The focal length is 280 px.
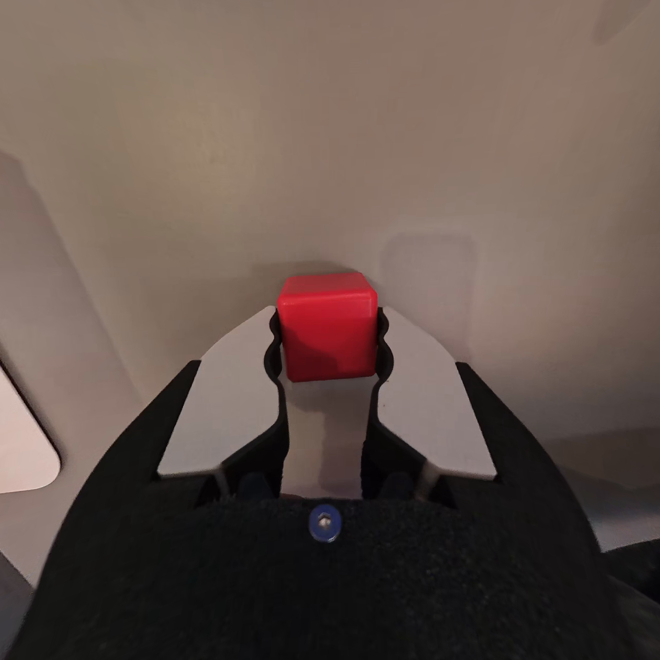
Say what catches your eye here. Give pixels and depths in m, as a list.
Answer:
- red cube (327,328): 0.116 m

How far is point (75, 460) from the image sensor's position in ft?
0.625

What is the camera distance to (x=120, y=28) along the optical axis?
0.109 meters

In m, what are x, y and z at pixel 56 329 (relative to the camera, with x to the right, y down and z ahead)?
(-0.153, 0.000, 0.155)

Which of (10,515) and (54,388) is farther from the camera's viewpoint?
(10,515)

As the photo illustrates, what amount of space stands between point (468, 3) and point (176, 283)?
177 mm

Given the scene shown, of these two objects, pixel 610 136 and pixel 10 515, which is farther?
pixel 10 515

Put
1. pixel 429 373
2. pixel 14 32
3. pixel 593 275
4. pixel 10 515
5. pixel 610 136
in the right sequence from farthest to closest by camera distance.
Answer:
pixel 10 515, pixel 593 275, pixel 610 136, pixel 14 32, pixel 429 373

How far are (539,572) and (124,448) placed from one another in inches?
3.38

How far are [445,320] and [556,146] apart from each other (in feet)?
0.313

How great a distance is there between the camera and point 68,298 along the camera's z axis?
149 mm

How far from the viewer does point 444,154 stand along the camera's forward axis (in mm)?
131

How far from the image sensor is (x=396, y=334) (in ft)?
0.343

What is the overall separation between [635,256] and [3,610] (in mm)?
563

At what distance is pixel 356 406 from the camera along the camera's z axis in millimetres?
184

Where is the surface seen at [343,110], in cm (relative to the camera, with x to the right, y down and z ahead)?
(0.6, -9.7, 12.2)

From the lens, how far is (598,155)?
0.437 feet

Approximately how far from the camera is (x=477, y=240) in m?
0.146
